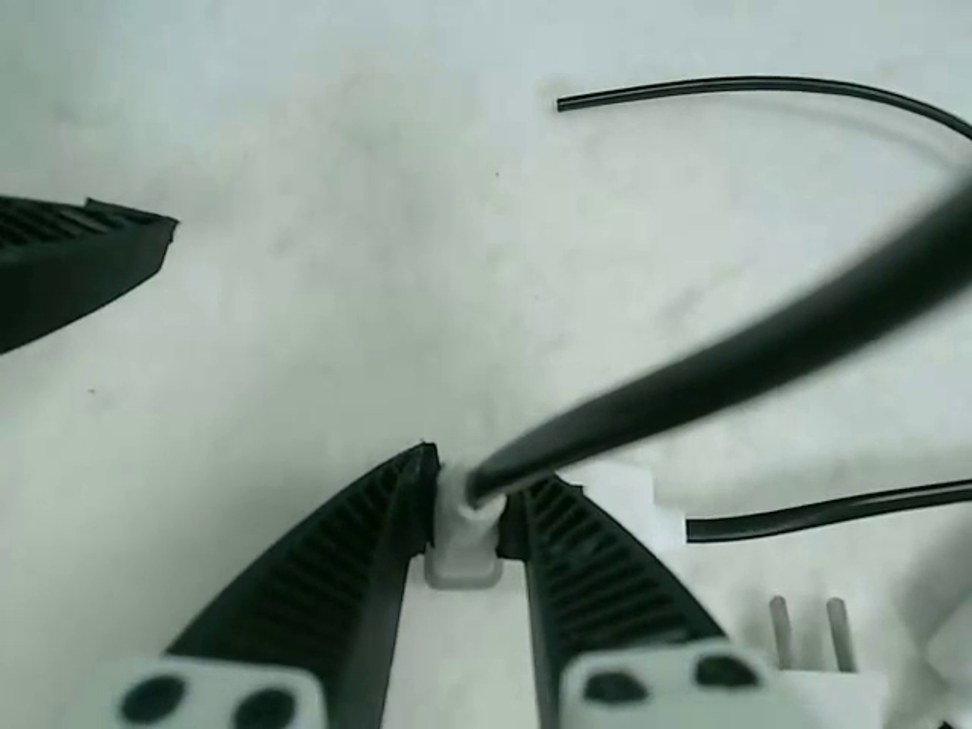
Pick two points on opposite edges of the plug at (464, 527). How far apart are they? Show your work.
Physical size ~ 1.2 cm
Edges: (433, 526), (497, 529)
Size in the image = sqrt((497 - 433)**2 + (529 - 526)**2) = 64 px
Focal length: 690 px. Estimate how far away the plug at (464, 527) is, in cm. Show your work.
Depth = focal length * physical size / size in the image = 690 * 1.2 / 64 = 12.9 cm
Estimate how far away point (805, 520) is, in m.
0.163
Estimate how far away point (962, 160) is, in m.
0.194
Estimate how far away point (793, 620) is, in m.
0.158
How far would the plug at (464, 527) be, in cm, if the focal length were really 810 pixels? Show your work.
Depth = focal length * physical size / size in the image = 810 * 1.2 / 64 = 15.2 cm
